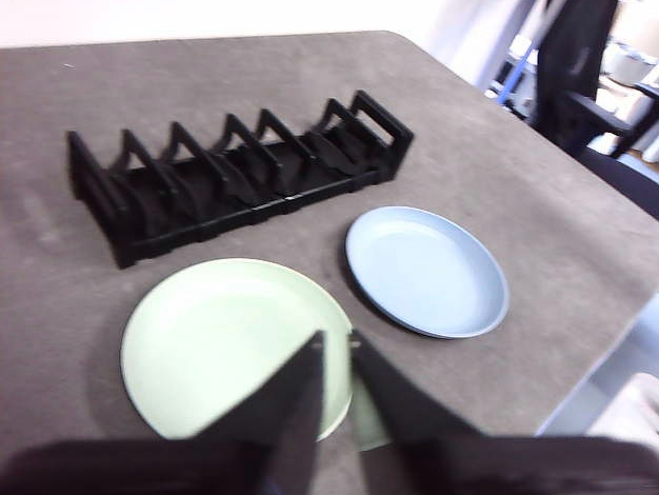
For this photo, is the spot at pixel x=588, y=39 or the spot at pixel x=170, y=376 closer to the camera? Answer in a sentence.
Comparing the spot at pixel x=588, y=39 and the spot at pixel x=170, y=376, the smaller distance from the camera belongs to the spot at pixel x=170, y=376.
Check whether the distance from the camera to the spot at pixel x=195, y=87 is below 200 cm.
yes
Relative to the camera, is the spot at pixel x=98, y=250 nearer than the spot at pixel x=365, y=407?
no
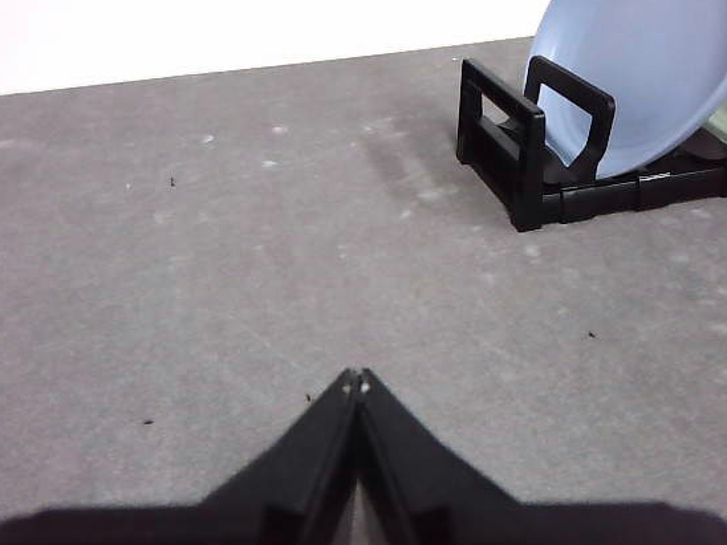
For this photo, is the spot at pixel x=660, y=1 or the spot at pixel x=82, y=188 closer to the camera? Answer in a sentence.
Comparing the spot at pixel x=660, y=1 and the spot at pixel x=82, y=188, the smaller distance from the camera belongs to the spot at pixel x=660, y=1.
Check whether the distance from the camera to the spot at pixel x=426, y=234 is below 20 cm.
no
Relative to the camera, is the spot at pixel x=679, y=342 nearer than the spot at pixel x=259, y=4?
yes
